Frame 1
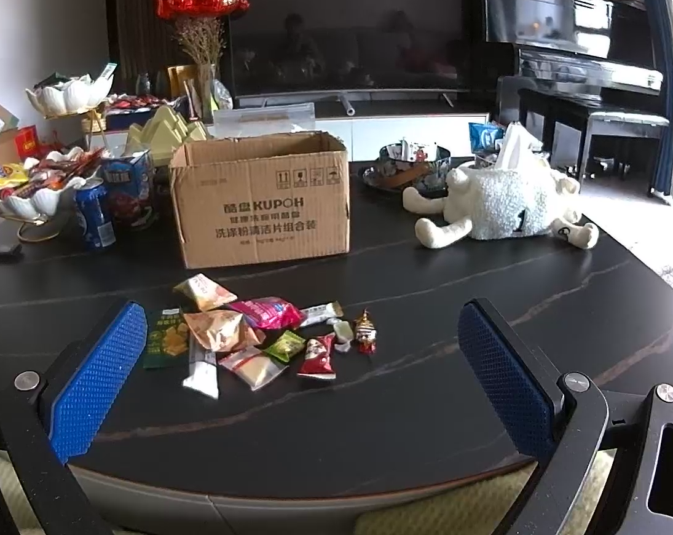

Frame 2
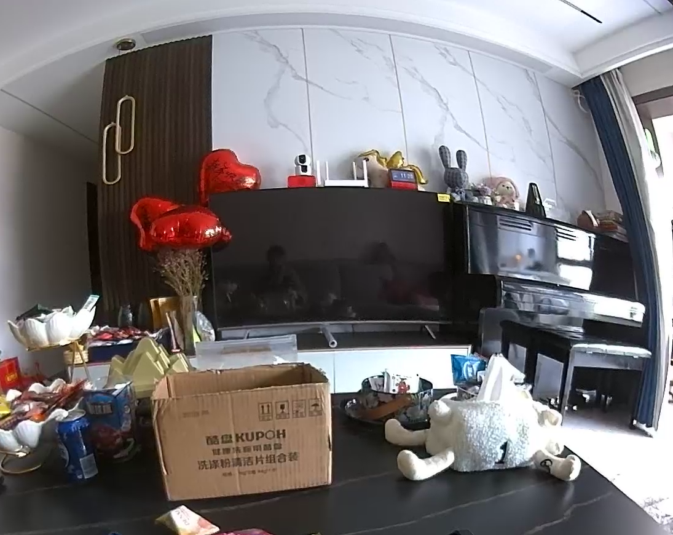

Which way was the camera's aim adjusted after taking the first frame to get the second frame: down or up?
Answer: up
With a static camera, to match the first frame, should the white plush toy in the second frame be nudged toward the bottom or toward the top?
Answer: toward the top
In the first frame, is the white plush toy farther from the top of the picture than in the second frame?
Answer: no
